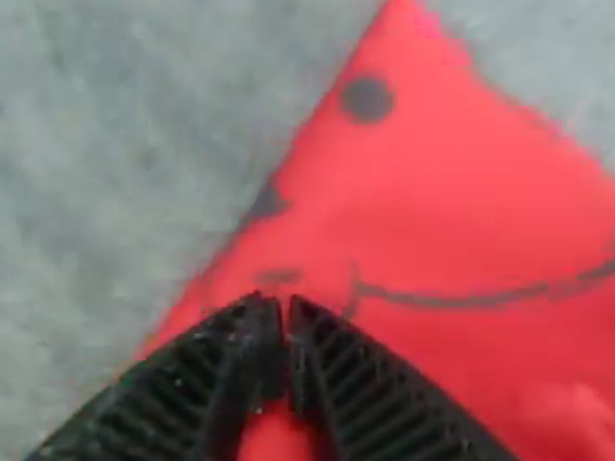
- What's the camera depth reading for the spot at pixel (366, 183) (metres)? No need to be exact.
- 0.14 m
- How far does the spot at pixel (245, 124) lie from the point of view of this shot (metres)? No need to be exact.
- 0.15 m
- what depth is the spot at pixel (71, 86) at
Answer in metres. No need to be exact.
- 0.14 m
